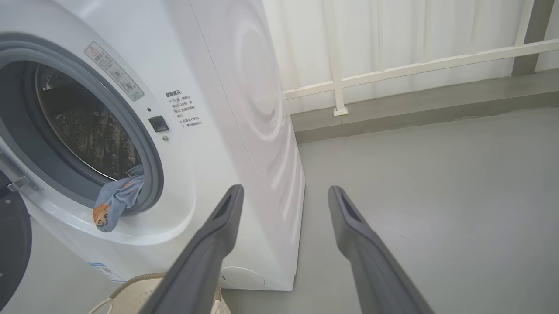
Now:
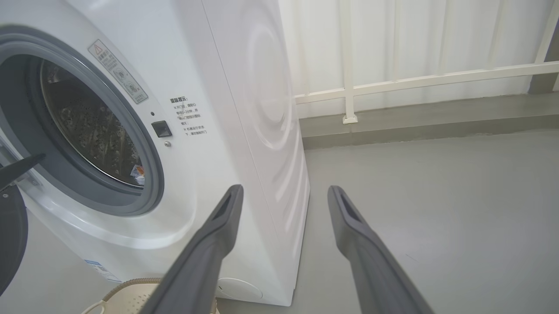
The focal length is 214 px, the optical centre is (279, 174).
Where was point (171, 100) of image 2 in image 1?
[166, 94]
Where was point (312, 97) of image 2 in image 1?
[303, 91]
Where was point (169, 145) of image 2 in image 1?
[166, 138]
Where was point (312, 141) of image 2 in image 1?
[304, 134]
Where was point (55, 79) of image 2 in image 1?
[48, 86]
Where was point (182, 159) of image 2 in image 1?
[180, 152]
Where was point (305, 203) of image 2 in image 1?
[301, 194]
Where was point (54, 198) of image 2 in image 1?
[55, 201]
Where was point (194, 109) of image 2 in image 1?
[189, 101]
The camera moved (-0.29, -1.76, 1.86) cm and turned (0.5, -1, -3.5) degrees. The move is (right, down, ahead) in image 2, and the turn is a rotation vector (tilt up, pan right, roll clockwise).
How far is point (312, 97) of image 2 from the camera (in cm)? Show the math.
Same point in image 1: (303, 91)
Lens distortion: small
Corrected for the turn = (303, 91) rotated by (-0.5, 1, 3.5) degrees = (312, 95)
Parallax in y = 95 − 97 = -2 px, too small to triangulate
Depth ≈ 111.9 cm
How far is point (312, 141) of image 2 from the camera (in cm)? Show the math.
Same point in image 1: (304, 134)
Lens distortion: small
Corrected for the turn = (304, 134) rotated by (-0.5, 1, 3.5) degrees = (310, 138)
Parallax in y = 138 − 141 = -3 px, too small to triangulate
Depth ≈ 111.6 cm
